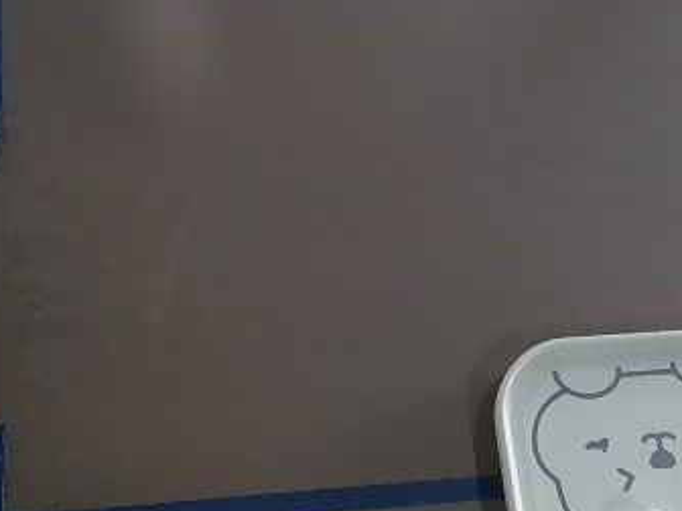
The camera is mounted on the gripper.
Give me the range from the camera to the point at (315, 149). (in m) Roughly is fine.
~0.42 meters.
Give the depth of the point at (285, 418) relative to the camera. (in m) Roughly is fine.
~0.38 meters.
what depth is the point at (386, 236) at
(in m) Roughly is fine.
~0.41 meters.
Is the point at (506, 187) less than 0.62 meters away from where the picture was taken? (yes/no)
Yes.
Measure the point at (285, 418) to the point at (21, 96), straight line. (in m) Roughly is fine.
~0.18 meters.
Let me know the depth of the point at (21, 96). (in m) Roughly is fine.
~0.41 meters.
Find the distance between the point at (191, 507) and the camera. (in m) Roughly is fine.
~0.37 meters.
From the camera, how far is the point at (80, 112)? (in m) Roughly is fine.
~0.41 meters.
